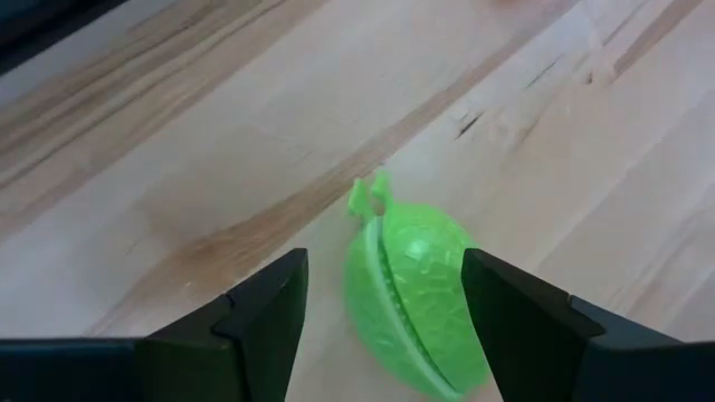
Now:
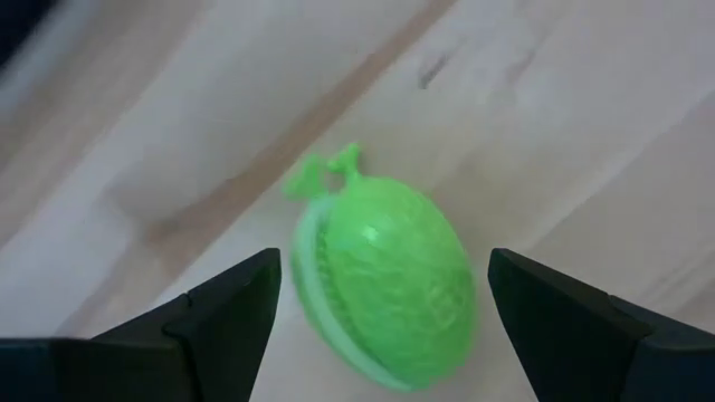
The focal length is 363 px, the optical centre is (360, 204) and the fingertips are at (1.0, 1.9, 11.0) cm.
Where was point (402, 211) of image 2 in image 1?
[441, 231]
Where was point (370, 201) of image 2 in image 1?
[415, 221]
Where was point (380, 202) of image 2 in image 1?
[424, 222]
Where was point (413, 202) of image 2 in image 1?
[449, 224]
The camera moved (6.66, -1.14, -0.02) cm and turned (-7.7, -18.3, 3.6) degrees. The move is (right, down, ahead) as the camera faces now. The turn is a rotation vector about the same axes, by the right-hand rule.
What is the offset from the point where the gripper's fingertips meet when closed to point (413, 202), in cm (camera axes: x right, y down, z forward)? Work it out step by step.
Same point in image 1: (449, 224)
Lens distortion: small
Corrected for the turn = (449, 224) rotated by (7.7, 18.3, -3.6) degrees = (588, 164)
Parallax in x = 588 - 413 = 175 px
Pixels from centre = 588 - 360 = 228 px
Depth = (focal length * move right - pixels from centre * move ahead) / parallax = (363 * 6.66 - 228 * (-0.02)) / 175 = (2417.58 - (-4.56)) / 175 = 2422.14 / 175 = 13.8 cm
Right of the camera = (x - centre x) * depth / focal length = (413 - 360) * 13.8 / 363 = 2.0 cm
Down from the camera = (y - centre y) * depth / focal length = (202 - 204) * 13.8 / 363 = -0.1 cm
Offset = (right, down, depth) - fingertips = (2.0, -0.1, 13.8) - (1.0, 1.9, 11.0) = (1.0, -2.0, 2.8) cm
Is that point where the fingertips would close? no
